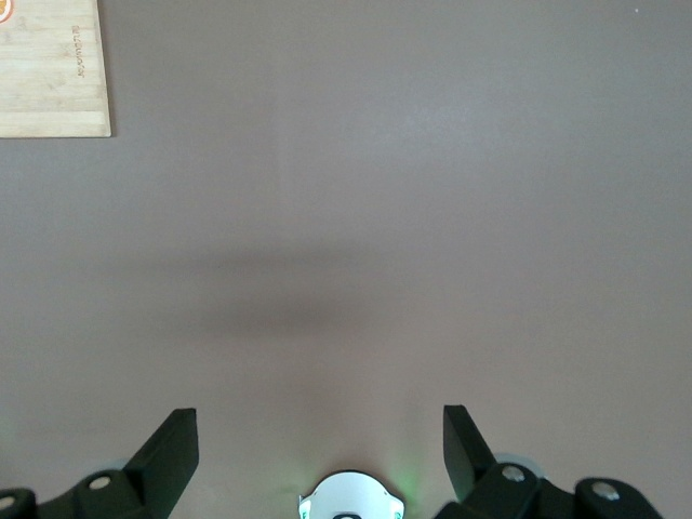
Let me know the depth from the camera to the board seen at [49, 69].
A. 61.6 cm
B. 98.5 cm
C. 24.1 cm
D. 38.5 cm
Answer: A. 61.6 cm
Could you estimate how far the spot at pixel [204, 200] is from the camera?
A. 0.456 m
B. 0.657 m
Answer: B. 0.657 m
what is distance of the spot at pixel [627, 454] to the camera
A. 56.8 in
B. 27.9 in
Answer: B. 27.9 in
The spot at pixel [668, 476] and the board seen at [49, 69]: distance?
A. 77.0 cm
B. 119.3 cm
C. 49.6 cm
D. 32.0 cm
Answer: B. 119.3 cm
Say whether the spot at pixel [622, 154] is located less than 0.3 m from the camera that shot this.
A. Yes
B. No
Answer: B. No
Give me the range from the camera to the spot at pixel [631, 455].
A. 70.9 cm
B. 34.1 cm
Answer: A. 70.9 cm
